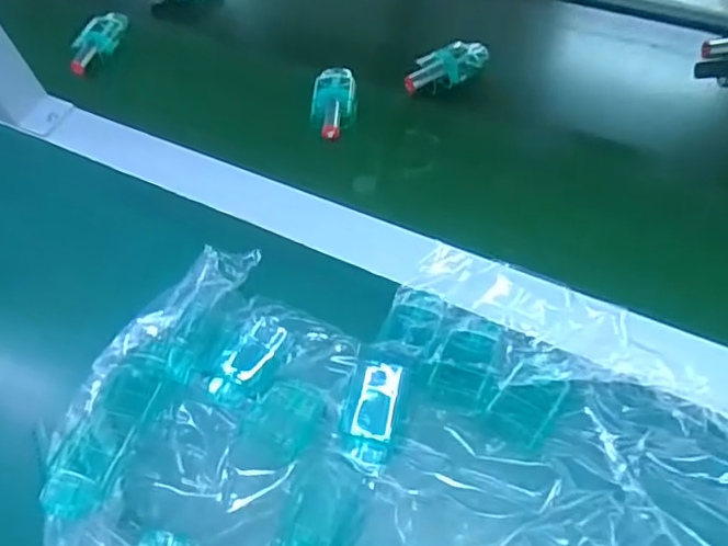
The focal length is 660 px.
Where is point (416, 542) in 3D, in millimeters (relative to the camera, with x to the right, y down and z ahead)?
(27, 141, 345)

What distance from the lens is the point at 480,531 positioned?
1.150 ft

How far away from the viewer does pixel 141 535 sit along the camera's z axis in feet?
1.174

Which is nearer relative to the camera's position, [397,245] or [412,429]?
[412,429]

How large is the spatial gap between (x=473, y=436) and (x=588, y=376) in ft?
0.251

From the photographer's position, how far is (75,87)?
603 mm

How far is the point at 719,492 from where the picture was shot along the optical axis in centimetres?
32.6

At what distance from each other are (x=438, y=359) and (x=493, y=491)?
0.080 meters

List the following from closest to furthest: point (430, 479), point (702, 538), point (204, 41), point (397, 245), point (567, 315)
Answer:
1. point (702, 538)
2. point (430, 479)
3. point (567, 315)
4. point (397, 245)
5. point (204, 41)

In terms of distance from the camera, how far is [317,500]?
367 mm

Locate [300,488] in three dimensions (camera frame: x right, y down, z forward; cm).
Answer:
(-3.5, 12.1, 36.8)

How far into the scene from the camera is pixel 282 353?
0.415 m

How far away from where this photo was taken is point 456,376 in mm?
388

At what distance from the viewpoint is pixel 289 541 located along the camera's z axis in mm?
357

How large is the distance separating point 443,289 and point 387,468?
0.398 ft

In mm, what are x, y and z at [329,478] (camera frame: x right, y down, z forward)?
(-19, 116, 370)

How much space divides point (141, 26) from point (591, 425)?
554 millimetres

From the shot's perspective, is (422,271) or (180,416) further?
(422,271)

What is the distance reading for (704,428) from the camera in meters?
0.353

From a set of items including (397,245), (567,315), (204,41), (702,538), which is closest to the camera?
(702,538)

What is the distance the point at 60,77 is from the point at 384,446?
464 mm

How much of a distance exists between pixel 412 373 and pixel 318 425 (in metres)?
0.063

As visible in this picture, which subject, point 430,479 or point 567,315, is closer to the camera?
point 430,479
